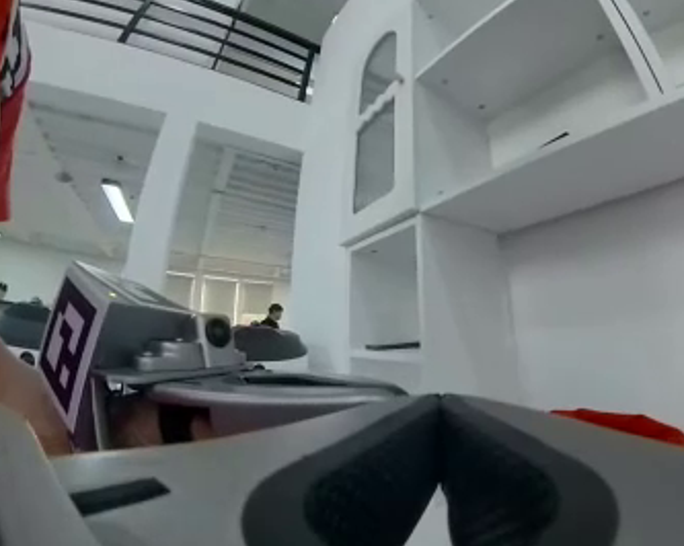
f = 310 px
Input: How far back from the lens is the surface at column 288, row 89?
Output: The surface at column 288, row 89 lies at roughly 2602 millimetres from the camera.
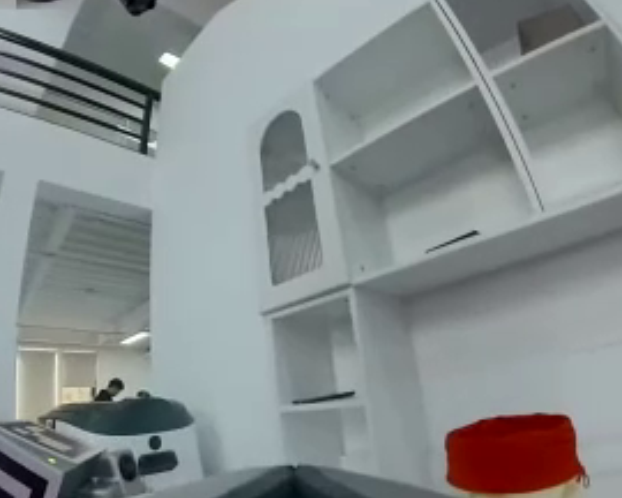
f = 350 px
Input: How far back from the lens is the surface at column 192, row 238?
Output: The surface at column 192, row 238 lies at roughly 1765 millimetres from the camera.
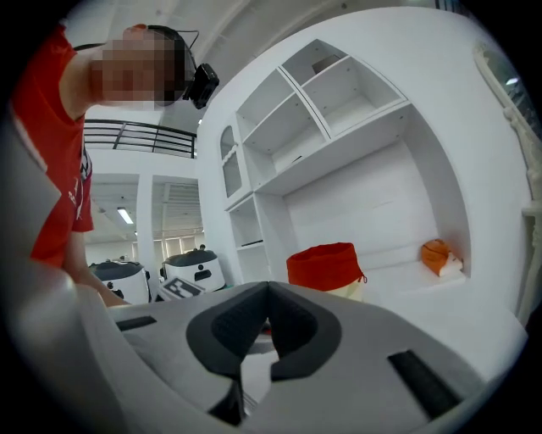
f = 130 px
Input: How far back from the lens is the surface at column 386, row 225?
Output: The surface at column 386, row 225 lies at roughly 420 millimetres from the camera.
